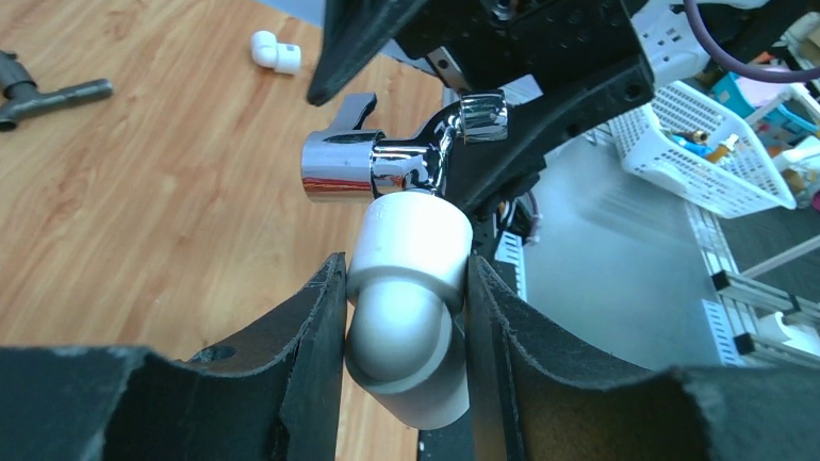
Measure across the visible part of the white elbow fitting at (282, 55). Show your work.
True size ≈ 6.7 cm
Endpoints: (251, 43), (300, 63)
Apparent size = sqrt((300 - 251)^2 + (63 - 43)^2) = 53 px
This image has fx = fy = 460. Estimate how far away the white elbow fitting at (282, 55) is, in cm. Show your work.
Distance from the camera = focal length * true size / apparent size = 460 * 6.7 / 53 = 58.2 cm
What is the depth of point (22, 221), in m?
0.389
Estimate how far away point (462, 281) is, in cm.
13.5
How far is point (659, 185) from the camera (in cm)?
85.2
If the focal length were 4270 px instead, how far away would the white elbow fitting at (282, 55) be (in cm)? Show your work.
Distance from the camera = focal length * true size / apparent size = 4270 * 6.7 / 53 = 539.8 cm
